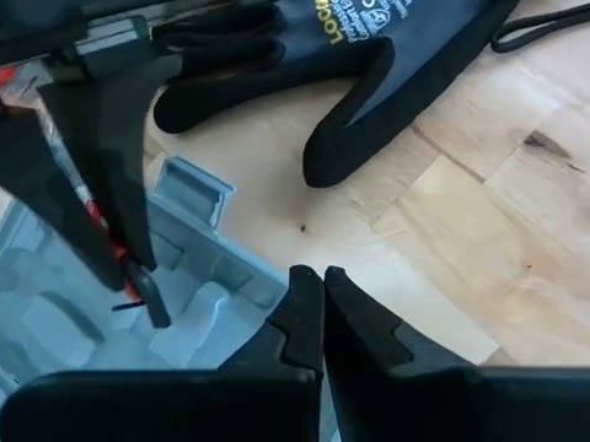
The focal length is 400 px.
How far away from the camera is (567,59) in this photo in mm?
161

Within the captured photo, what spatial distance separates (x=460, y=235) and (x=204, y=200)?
0.10m

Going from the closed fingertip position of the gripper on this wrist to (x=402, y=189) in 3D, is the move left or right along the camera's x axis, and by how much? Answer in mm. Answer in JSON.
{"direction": "right", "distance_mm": 38}

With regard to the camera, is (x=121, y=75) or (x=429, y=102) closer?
(x=121, y=75)

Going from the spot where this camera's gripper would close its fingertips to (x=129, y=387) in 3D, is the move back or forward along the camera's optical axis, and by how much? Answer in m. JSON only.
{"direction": "back", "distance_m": 0.076}

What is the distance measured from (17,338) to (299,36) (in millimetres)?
202

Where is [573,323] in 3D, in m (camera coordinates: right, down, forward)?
(0.099, 0.037, 0.143)

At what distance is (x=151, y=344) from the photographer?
0.581 feet

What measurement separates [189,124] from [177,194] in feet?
0.17

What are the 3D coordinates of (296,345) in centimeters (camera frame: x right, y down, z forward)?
(0.0, 2.0, 6.4)

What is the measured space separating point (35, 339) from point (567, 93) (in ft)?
0.86

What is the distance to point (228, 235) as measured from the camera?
193mm

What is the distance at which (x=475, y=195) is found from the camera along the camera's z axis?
16.2 centimetres

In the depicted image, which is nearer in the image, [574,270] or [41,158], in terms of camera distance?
[41,158]

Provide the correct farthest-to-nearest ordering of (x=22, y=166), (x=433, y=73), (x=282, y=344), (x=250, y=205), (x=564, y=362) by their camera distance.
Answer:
(x=250, y=205)
(x=433, y=73)
(x=564, y=362)
(x=22, y=166)
(x=282, y=344)

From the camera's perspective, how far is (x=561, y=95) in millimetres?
159

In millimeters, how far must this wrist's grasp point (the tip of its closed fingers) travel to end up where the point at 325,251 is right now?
68

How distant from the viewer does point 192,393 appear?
33 millimetres

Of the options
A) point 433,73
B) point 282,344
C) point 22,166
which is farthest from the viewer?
point 433,73

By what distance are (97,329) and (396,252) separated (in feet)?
0.47

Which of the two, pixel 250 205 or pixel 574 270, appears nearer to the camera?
pixel 574 270

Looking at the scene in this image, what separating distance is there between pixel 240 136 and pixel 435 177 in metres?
0.10

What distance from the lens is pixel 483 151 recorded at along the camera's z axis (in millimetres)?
164

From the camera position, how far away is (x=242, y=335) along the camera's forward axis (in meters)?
0.17

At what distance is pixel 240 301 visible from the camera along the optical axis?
0.570 ft

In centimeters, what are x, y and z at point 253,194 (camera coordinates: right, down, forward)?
(-2.0, -1.3, 19.3)

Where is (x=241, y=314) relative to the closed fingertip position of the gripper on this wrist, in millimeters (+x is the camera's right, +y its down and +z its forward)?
(-31, 22, 64)
